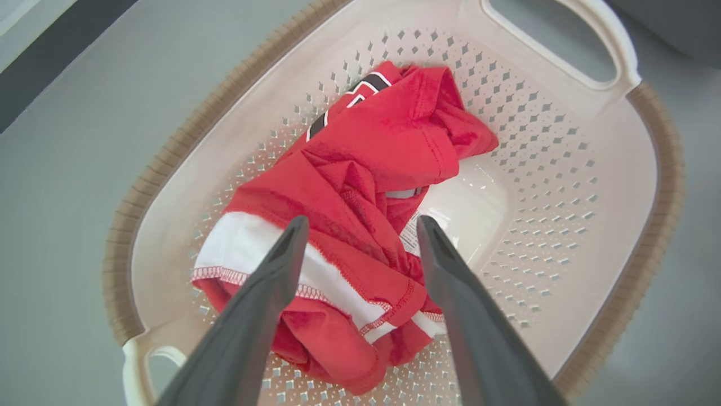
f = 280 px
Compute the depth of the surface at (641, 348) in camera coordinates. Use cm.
Approx. 27.1 centimeters

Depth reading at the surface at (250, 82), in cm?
Approx. 16.4 centimeters

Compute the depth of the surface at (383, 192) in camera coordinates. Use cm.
Approx. 22.6 centimeters

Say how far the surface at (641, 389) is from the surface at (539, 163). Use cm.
Approx. 27.8 centimeters

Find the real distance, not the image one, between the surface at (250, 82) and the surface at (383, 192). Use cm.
Approx. 12.4 centimeters

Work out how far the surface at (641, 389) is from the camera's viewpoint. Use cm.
Approx. 26.4 centimeters

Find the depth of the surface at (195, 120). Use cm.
Approx. 15.3 centimeters

